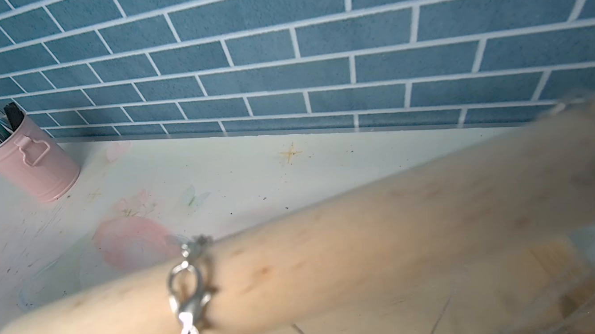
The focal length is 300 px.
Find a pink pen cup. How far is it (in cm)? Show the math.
Position in the image: (26, 159)
Opposite edges: (12, 182), (52, 140)
Span in the image = sqrt((52 - 12)^2 + (182 - 140)^2) = 58 px
Physical span ≈ 8.9 cm
Depth = focal length * physical span / span in the image = 300 * 8.9 / 58 = 46.0 cm
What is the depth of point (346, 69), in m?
0.367
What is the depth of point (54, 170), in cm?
50.4
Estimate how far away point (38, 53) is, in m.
0.494
